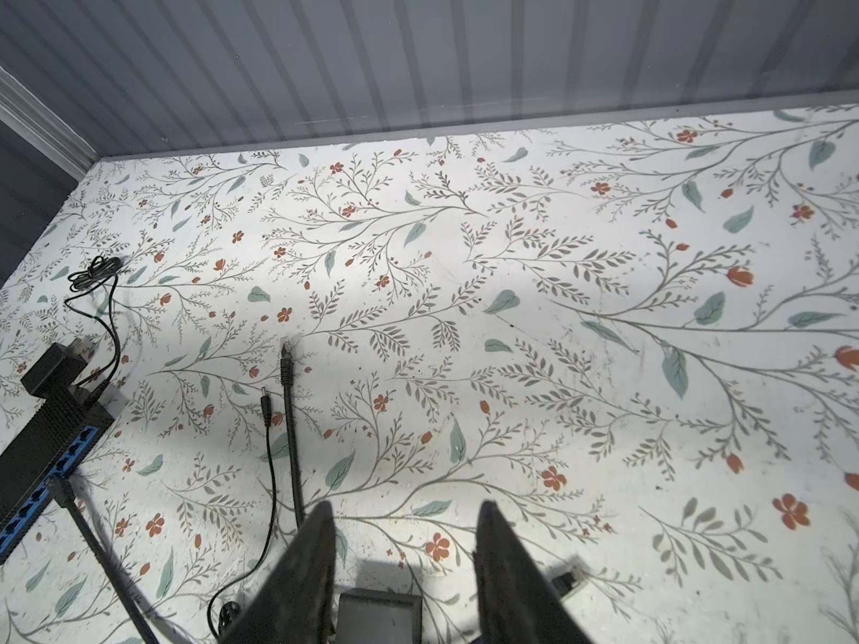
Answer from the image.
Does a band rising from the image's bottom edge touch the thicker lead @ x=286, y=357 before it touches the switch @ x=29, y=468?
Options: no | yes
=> no
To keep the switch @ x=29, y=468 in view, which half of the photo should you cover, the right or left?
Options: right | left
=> right
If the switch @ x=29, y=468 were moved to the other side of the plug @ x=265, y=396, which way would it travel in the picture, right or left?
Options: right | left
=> right
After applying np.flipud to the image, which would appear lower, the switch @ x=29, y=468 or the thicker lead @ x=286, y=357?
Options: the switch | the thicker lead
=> the thicker lead
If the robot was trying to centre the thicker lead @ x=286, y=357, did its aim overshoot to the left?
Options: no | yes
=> no
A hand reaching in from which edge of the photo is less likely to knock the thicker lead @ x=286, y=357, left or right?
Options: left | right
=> right
